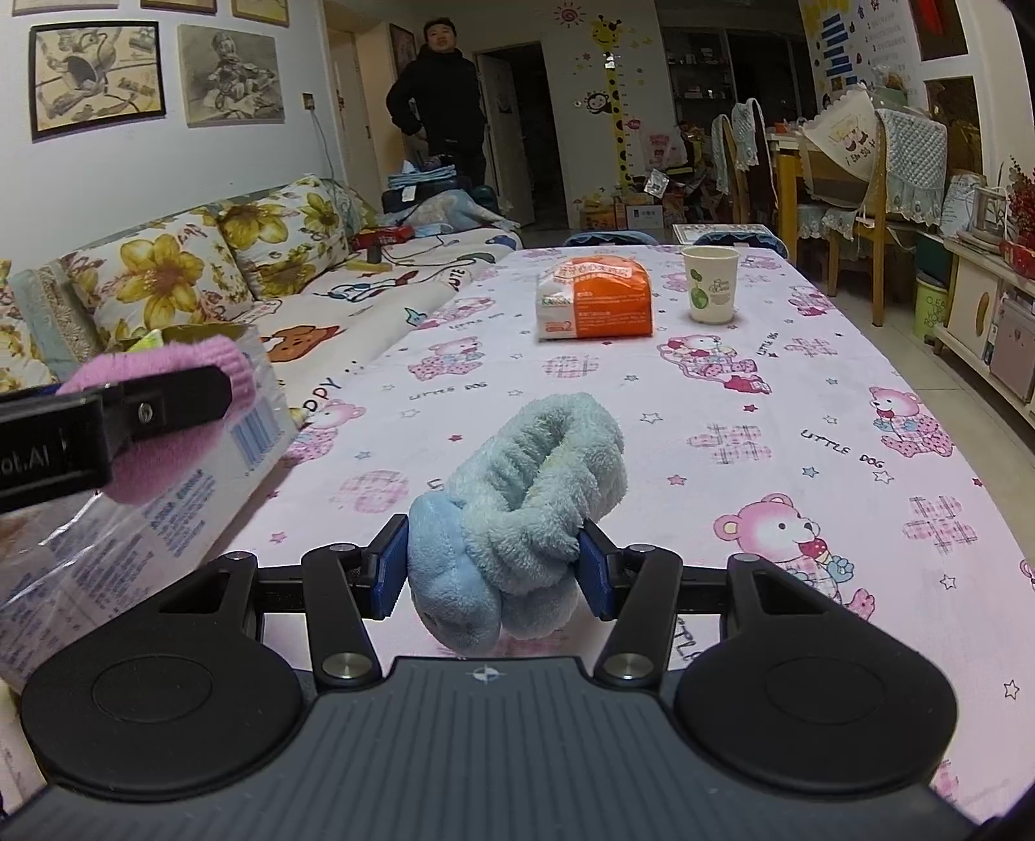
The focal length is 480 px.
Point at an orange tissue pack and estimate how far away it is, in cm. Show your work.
Pixel: (598, 296)
Edge pixels: (536, 299), (651, 294)
Size in pixels = √((651 − 536)² + (299 − 294)²) = 115 px
True size ≈ 11.7 cm
Depth = focal length × true size / size in pixels = 480 × 11.7 / 115 = 48.8 cm
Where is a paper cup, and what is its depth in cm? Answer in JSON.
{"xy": [709, 264], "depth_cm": 45.1}
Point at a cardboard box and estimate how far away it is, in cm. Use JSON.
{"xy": [145, 544], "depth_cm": 20.8}
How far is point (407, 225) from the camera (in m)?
1.863
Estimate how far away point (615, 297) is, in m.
0.461
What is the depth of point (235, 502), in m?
0.280
